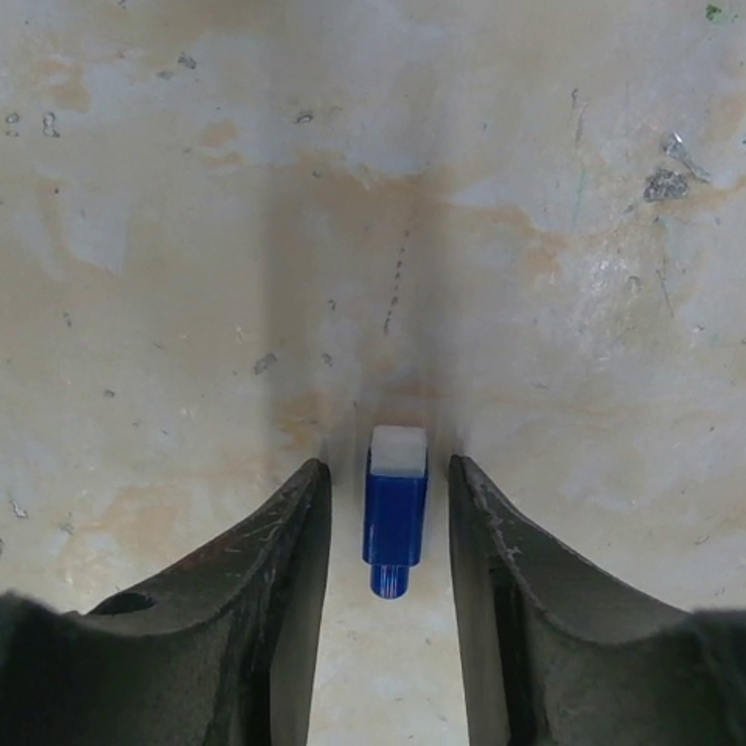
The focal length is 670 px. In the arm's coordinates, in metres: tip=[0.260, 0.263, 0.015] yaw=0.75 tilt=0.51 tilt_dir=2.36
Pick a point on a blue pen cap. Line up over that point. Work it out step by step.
Blue pen cap: pixel (395, 457)
Spot straight below the gripper: (389, 470)
Offset right in the picture ≈ 0.002 m
Offset up in the picture ≈ 0.005 m
Picture right, in the arm's axes = (cos(yaw), sin(yaw)) = (cos(0.75), sin(0.75)) = (0.732, 0.682)
Picture up, in the arm's axes = (-sin(yaw), cos(yaw)) = (-0.682, 0.732)
Move = offset right × picture right + offset up × picture up = 0.002 × (0.732, 0.682) + 0.005 × (-0.682, 0.732) = (-0.002, 0.005) m
Goal = tip + move = (0.260, 0.263) + (-0.002, 0.005) = (0.258, 0.268) m
Distance to move = √((-0.002)² + 0.005²) = 0.005 m
Lined up before the move (within 0.02 m)? 0.005 < 0.02, so yes
